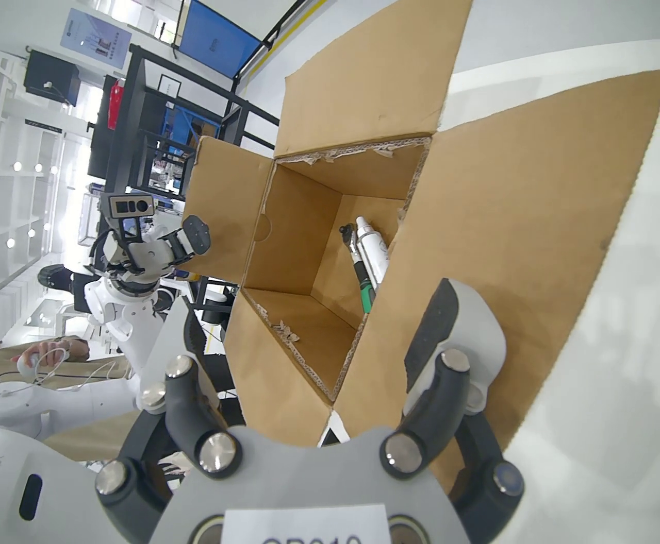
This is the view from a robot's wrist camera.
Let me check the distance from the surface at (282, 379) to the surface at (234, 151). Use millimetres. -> Around 359 millimeters.
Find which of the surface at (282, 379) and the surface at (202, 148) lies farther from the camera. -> The surface at (202, 148).
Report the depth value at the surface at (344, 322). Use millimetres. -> Around 443 millimeters.
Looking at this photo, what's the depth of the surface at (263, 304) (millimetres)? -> Around 414 millimeters.
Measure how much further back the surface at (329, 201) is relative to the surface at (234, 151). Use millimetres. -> Around 84 millimeters.
